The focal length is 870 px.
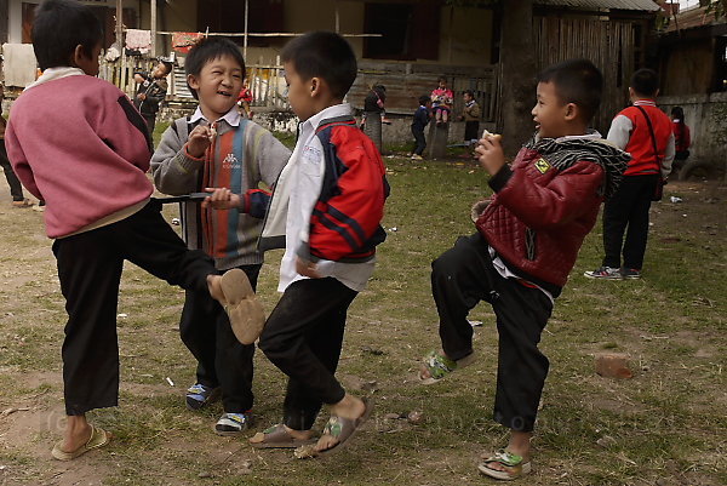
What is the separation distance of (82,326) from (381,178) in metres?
1.36

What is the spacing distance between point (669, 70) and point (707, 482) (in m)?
16.9

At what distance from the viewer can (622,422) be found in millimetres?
4051

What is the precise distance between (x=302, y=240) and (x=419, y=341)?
2399mm

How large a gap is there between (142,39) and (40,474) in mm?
17325

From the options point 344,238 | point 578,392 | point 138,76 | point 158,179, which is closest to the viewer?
point 344,238

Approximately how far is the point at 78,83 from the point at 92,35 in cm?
21

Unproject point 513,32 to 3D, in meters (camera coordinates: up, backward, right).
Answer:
(3.98, -16.44, 2.82)

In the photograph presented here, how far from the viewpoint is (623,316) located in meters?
6.24

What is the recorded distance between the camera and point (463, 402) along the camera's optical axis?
168 inches

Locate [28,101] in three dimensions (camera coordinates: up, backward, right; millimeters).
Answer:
(546, -3359, -1291)

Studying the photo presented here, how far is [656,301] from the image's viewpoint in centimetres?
673

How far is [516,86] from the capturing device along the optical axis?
16.5 meters

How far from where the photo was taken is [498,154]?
10.4ft

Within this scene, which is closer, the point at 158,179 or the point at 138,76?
the point at 158,179

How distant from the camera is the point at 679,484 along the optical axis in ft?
11.3

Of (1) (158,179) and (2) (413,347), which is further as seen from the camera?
(2) (413,347)

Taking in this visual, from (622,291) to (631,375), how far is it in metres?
2.39

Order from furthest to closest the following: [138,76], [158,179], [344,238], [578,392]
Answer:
[138,76], [578,392], [158,179], [344,238]

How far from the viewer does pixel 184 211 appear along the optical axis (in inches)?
153

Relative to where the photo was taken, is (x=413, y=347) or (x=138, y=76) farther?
(x=138, y=76)

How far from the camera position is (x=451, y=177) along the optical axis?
542 inches

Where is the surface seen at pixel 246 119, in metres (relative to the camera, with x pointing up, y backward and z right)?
(0.56, -3.96, -0.53)
